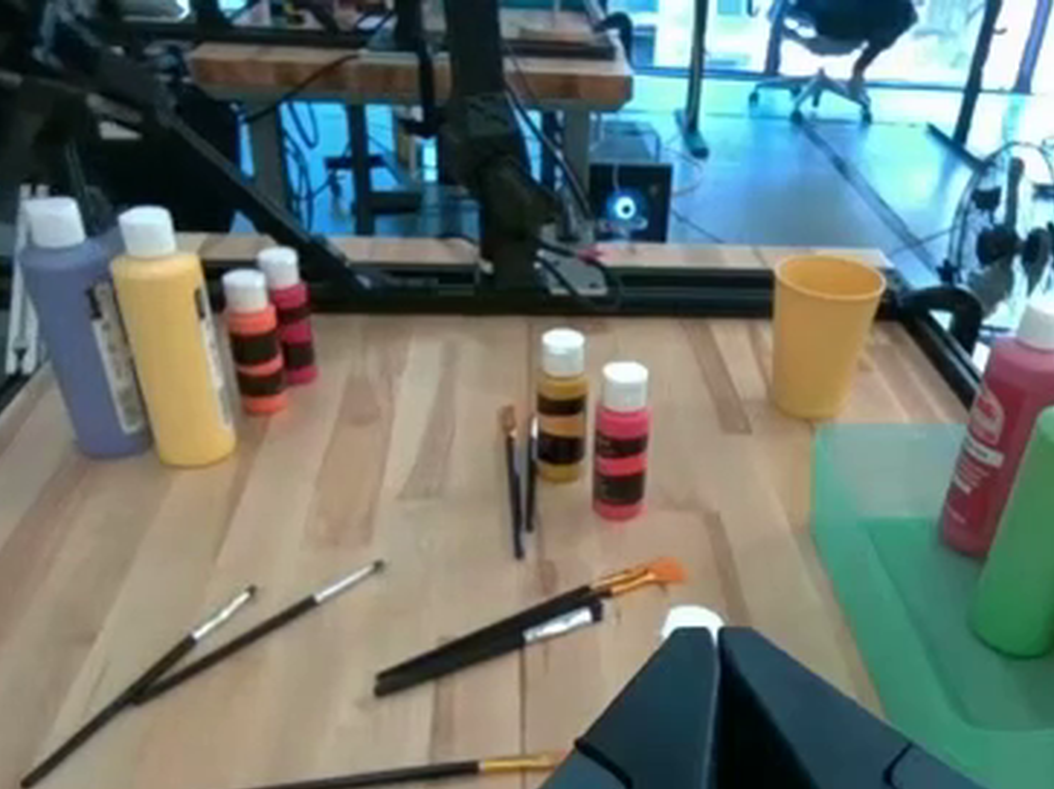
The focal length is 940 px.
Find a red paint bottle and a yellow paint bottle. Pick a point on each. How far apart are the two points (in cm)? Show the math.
Red paint bottle: pixel (619, 482), depth: about 58.2 cm
Yellow paint bottle: pixel (161, 288), depth: about 55.0 cm
Difference across the image: about 29.3 cm
Depth difference = 58.2 - 55.0 = 3.2 cm
Total distance = sqrt(difference across the image^2 + depth difference^2) = sqrt(29.3^2 + 3.2^2) = 29.5 cm
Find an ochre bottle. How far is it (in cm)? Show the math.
Pixel: (561, 352)
Opposite edges: (557, 480), (564, 330)
Size in the image = sqrt((564 - 557)^2 + (480 - 330)^2) = 150 px
True size: about 10.0 cm
Distance from the camera = focal length * true size / size in the image = 940 * 10.0 / 150 = 62.7 cm
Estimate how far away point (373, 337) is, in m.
0.78
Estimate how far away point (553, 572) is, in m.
0.55
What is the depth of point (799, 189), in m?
3.63
